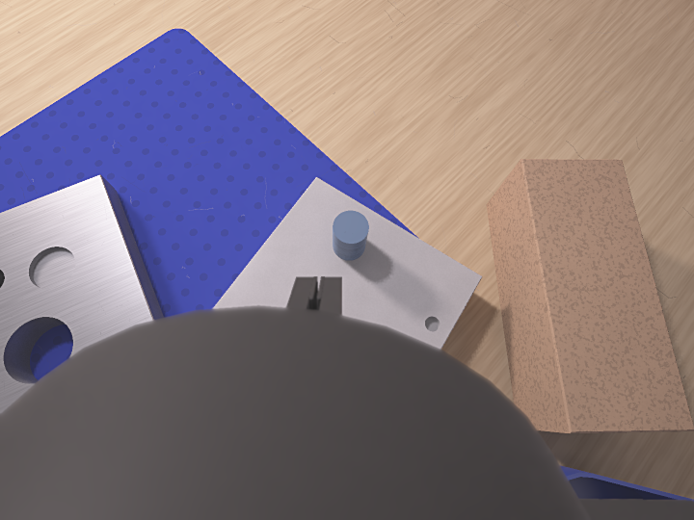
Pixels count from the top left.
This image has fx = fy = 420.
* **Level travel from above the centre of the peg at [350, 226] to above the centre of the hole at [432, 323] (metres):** 0.064
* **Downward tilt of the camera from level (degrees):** 70
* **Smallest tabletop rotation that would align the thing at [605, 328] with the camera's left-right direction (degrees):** 89
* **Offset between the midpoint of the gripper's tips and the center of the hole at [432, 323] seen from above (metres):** 0.060
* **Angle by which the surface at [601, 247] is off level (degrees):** 0
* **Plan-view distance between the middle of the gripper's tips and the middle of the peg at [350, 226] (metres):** 0.062
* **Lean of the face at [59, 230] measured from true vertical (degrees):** 90
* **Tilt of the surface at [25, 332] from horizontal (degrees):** 90
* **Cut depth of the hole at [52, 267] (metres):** 0.004
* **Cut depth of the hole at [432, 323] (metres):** 0.005
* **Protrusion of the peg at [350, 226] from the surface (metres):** 0.026
